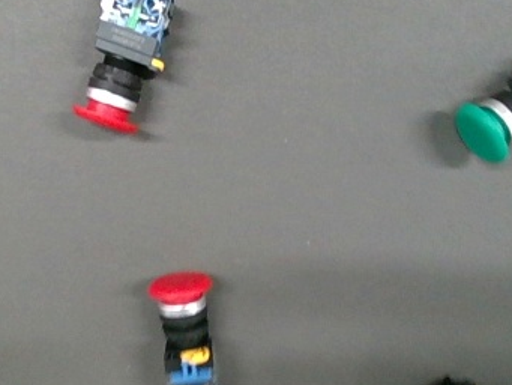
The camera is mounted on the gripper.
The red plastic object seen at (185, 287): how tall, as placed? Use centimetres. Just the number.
3.2
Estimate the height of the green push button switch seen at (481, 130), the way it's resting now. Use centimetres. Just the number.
3.0
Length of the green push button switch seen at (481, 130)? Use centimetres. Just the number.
3.7
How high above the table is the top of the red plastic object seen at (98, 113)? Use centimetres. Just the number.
3.1
